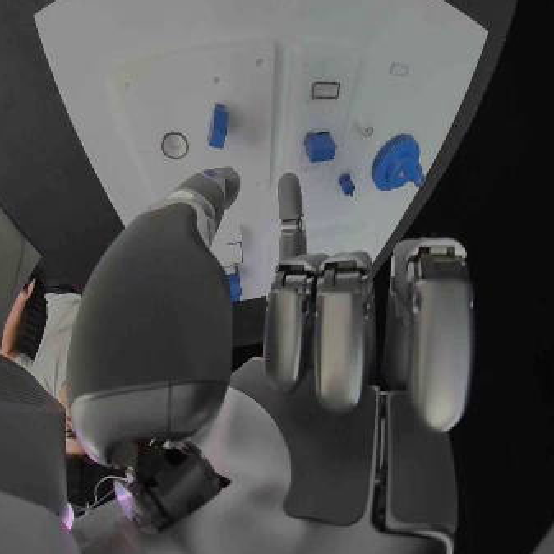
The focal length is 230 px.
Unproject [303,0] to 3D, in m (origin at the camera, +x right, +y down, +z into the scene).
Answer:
(0.021, -0.141, 0.097)

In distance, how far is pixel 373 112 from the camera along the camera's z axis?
16.8cm

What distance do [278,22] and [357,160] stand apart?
13.6 cm

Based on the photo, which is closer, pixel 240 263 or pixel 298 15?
pixel 298 15

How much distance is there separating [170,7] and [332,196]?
0.683 ft

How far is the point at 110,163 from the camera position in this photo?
14.5 cm

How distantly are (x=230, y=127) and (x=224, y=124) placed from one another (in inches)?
0.82

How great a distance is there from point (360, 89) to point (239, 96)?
0.335 feet

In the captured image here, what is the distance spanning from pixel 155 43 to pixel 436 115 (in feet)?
0.88

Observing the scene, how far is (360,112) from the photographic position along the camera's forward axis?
16.6cm

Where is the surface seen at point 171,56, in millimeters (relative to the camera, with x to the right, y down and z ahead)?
(-68, -112, 103)

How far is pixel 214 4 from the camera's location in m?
0.09

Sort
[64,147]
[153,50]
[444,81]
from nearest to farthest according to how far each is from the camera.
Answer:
[153,50]
[64,147]
[444,81]

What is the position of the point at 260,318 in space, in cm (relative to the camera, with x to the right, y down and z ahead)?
(-3.4, 6.8, 46.0)

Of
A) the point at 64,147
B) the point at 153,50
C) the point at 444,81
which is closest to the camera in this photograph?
the point at 153,50

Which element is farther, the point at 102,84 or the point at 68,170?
the point at 68,170

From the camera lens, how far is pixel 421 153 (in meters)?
0.21

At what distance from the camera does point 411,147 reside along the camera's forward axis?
0.629ft

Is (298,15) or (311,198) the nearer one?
(298,15)

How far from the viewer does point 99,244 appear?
0.709ft

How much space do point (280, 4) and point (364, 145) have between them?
133mm

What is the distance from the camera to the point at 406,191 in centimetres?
26.1

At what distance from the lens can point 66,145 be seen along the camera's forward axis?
0.400ft
